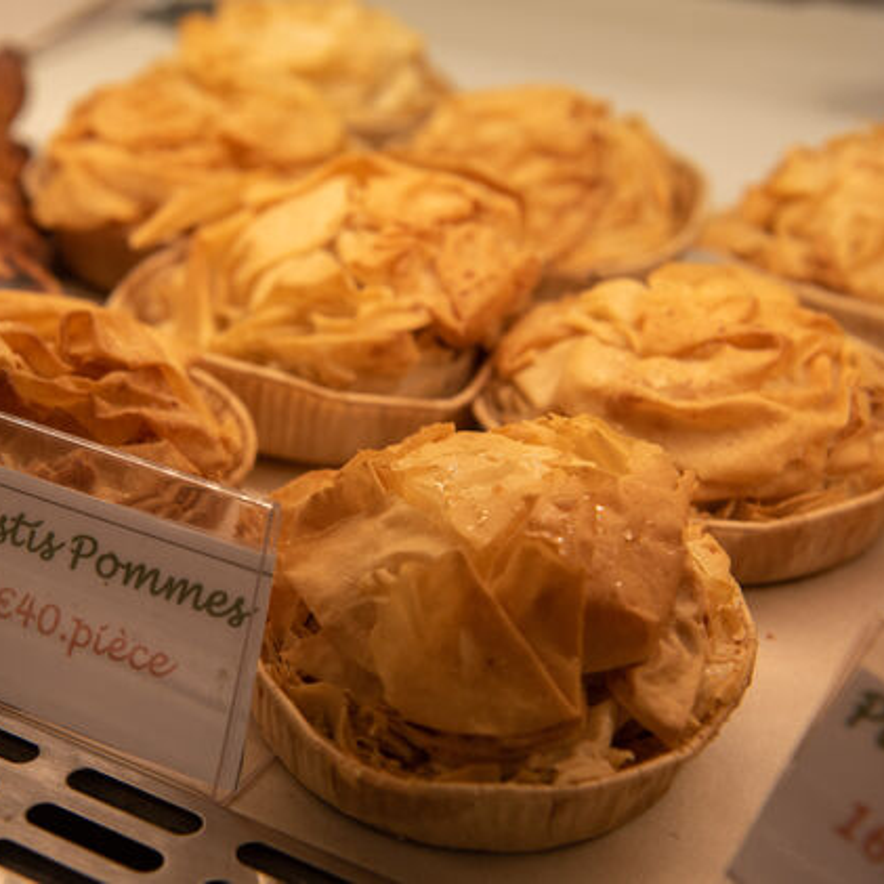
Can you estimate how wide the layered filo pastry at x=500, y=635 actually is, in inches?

Around 4 inches

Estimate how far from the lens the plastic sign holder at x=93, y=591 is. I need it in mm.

Around 469 millimeters

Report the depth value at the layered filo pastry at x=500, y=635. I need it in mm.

Around 455 millimeters

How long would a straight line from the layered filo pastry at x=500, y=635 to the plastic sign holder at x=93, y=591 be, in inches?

Around 4 inches

